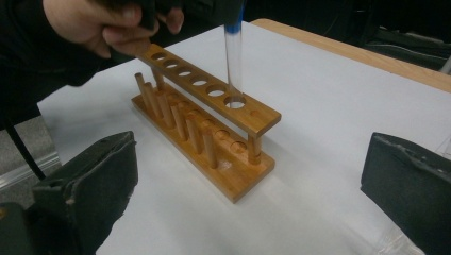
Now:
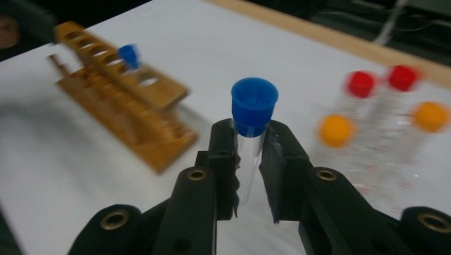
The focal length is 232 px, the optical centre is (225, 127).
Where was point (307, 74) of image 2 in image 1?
[389, 107]
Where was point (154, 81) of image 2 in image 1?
[242, 104]
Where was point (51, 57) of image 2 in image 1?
[137, 75]
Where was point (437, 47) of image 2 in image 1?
out of view
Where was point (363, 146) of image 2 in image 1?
out of view
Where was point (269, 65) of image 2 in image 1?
[343, 95]
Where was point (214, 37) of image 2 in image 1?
[281, 64]
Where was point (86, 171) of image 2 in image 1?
[159, 189]
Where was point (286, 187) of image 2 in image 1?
on the gripper
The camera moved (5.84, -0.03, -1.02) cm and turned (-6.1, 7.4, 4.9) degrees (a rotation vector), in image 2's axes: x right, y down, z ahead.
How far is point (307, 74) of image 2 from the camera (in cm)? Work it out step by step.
Same point in image 1: (389, 107)
Lens distortion: small
Without the rotation = (389, 107) rotated by (6.1, -7.4, -4.9) degrees = (347, 72)
Disparity in x = 347 - 307 = 40 px
Pixels from centre = 347 - 225 = 122 px
Depth = (focal length × move right - pixels from centre × move ahead) / disparity = (232 × 5.84 - 122 × (-1.02)) / 40 = (1354.88 - (-124.44)) / 40 = 1479.32 / 40 = 37.0 cm
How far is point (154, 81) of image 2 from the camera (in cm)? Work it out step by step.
Same point in image 1: (242, 104)
Lens distortion: small
Without the rotation = (242, 104) rotated by (6.1, -7.4, -4.9) degrees = (209, 79)
Disparity in x = 209 - 154 = 55 px
Pixels from centre = 209 - 225 = -16 px
Depth = (focal length × move right - pixels from centre × move ahead) / disparity = (232 × 5.84 - (-16) × (-1.02)) / 55 = (1354.88 - 16.32) / 55 = 1338.56 / 55 = 24.3 cm
